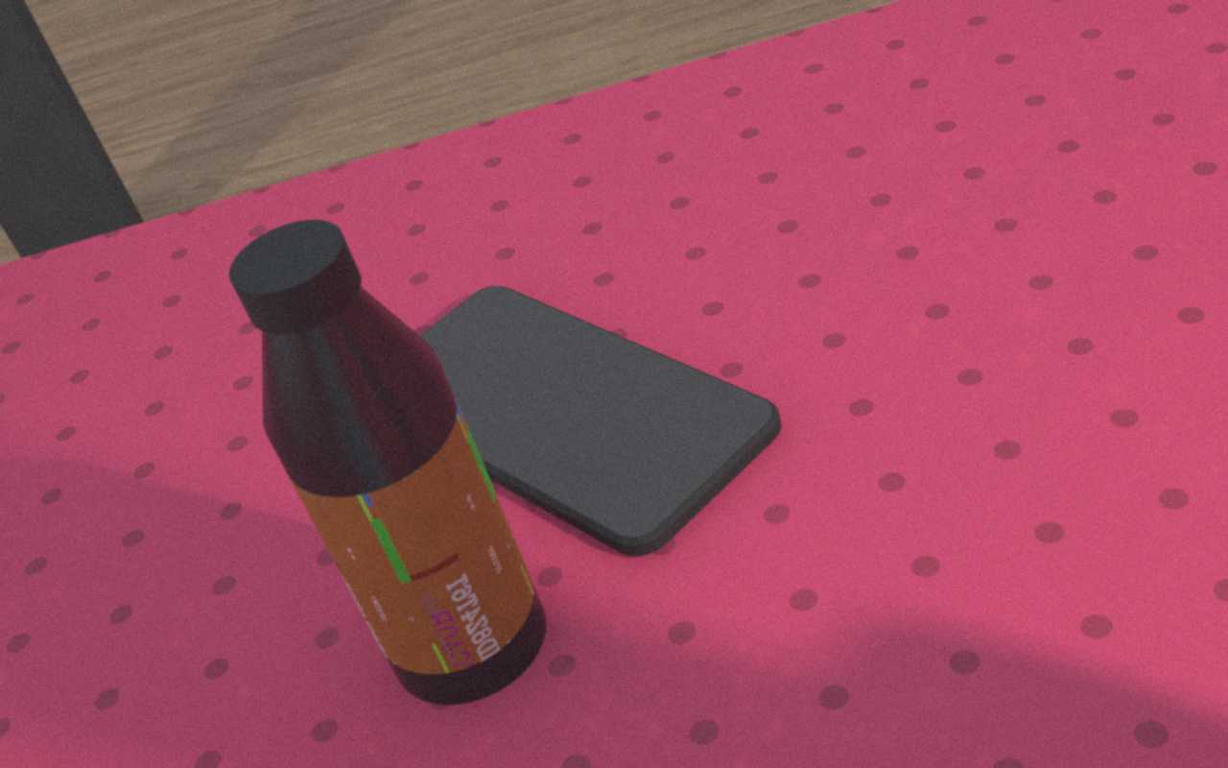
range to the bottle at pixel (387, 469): 397 millimetres.
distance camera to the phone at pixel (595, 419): 526 millimetres.
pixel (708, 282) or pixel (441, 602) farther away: Pixel (708, 282).
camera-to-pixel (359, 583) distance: 428 millimetres.
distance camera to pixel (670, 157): 655 millimetres.
